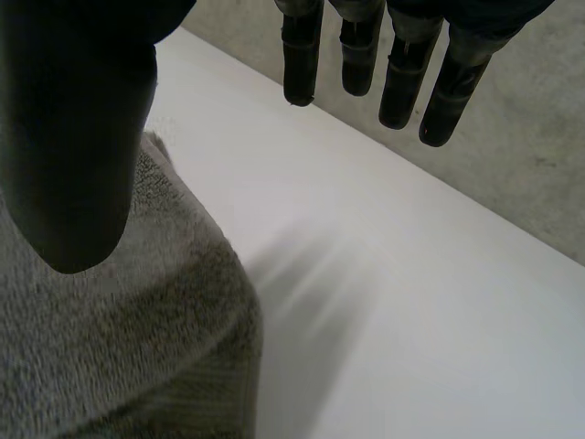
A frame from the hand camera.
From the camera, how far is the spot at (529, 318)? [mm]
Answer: Roughly 440 mm from the viewpoint.
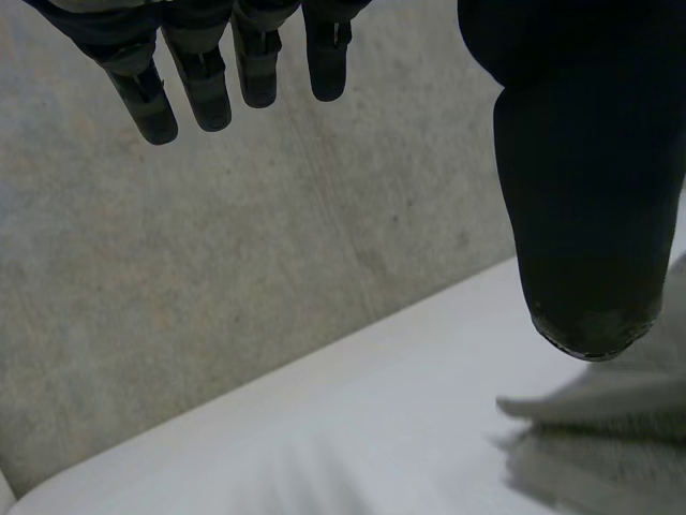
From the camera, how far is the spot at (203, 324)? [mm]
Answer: Roughly 643 mm from the viewpoint.
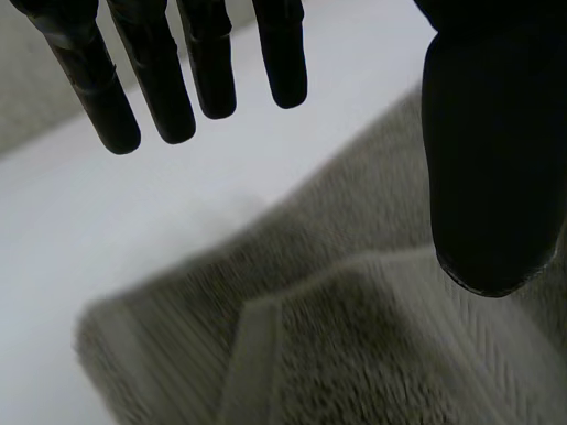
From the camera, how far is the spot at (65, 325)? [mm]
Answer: Roughly 305 mm from the viewpoint.
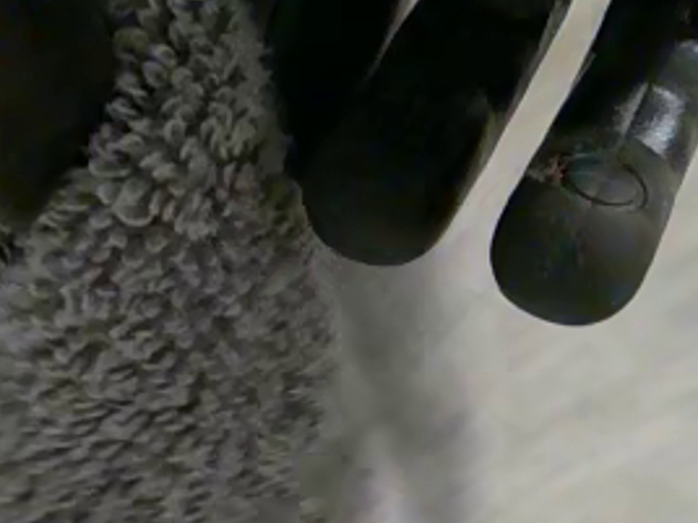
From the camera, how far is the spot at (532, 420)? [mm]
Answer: Roughly 624 mm from the viewpoint.
